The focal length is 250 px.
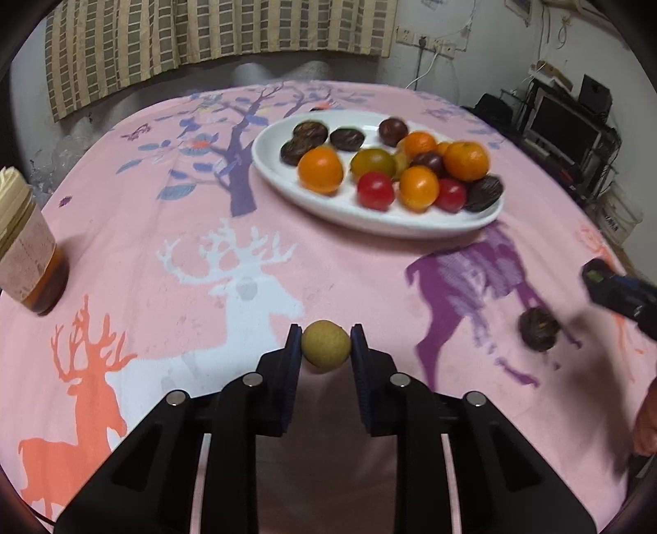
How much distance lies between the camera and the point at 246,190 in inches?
8.46

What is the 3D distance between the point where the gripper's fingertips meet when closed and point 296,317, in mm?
22

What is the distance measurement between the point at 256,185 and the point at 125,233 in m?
0.132

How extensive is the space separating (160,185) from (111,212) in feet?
0.205

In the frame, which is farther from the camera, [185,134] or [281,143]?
[185,134]

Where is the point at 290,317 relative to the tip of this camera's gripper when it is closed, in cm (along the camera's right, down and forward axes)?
(-2.0, -0.8, 1.2)

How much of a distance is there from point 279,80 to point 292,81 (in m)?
0.448

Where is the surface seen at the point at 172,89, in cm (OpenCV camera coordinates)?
(-59.3, -70.2, 65.6)

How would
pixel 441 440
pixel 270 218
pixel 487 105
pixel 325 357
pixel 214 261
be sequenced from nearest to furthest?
1. pixel 441 440
2. pixel 325 357
3. pixel 214 261
4. pixel 270 218
5. pixel 487 105

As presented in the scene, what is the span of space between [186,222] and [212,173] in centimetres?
8.0

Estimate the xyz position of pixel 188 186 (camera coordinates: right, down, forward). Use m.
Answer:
(-0.138, -0.084, 0.218)

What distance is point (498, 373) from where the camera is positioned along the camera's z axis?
4.90 inches

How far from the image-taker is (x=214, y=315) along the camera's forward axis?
0.456ft

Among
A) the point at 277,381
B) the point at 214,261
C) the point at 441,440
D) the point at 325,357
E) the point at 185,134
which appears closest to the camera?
the point at 441,440

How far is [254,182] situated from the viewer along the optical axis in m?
0.222

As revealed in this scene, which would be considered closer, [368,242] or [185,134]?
[368,242]

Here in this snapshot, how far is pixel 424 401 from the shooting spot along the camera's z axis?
0.066m

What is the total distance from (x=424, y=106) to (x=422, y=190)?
48.1cm

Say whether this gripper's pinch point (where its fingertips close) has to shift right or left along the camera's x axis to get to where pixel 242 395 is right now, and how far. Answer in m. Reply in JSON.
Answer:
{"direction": "left", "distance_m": 0.026}

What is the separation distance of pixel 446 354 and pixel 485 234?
0.451 ft

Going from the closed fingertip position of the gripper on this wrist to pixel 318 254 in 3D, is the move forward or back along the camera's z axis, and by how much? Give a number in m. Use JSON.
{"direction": "forward", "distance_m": 0.039}

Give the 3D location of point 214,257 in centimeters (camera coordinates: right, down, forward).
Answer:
(-7.8, -0.9, 16.6)

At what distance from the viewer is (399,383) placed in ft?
0.247

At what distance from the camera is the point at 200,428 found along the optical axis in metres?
0.064

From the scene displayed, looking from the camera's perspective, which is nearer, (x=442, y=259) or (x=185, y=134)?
(x=442, y=259)

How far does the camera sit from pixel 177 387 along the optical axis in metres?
0.109

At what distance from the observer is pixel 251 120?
0.326m
